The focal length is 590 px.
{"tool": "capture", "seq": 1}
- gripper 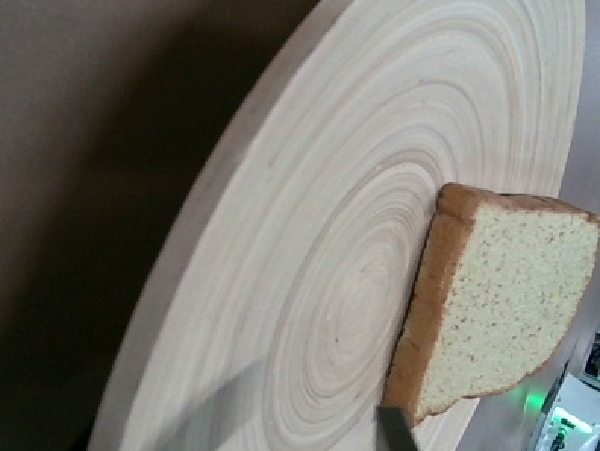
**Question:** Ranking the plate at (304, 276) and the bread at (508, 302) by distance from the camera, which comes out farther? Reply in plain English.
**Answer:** The more distant is the bread.

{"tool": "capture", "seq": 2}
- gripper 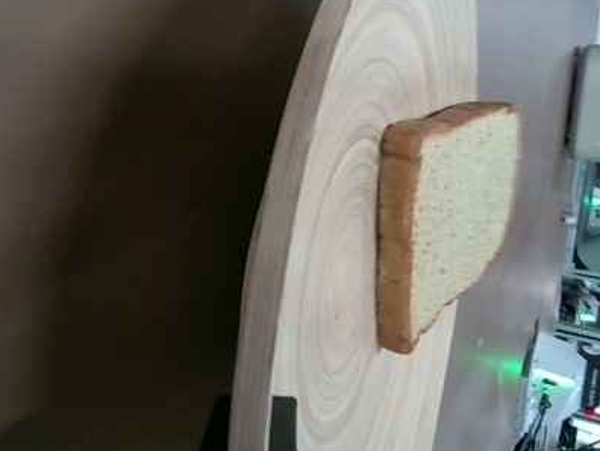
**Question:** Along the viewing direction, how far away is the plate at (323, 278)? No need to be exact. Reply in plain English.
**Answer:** Somewhere near 21 cm.

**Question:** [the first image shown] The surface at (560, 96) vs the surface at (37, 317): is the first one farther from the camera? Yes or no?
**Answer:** yes

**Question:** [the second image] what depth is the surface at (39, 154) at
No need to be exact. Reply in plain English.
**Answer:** 14 cm.

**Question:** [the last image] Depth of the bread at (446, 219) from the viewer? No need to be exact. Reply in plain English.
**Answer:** It's about 27 cm away.

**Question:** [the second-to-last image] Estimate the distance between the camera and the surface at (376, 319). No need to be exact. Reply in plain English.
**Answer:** About 25 cm.

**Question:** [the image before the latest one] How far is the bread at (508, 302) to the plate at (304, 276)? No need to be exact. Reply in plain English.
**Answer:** Roughly 15 cm.

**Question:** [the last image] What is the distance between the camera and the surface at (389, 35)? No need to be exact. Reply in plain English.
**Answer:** Maybe 21 cm.

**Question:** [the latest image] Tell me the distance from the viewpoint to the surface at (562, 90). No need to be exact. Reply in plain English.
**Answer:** Approximately 113 cm.

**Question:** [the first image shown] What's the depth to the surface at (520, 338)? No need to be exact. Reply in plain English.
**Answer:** Roughly 32 cm.

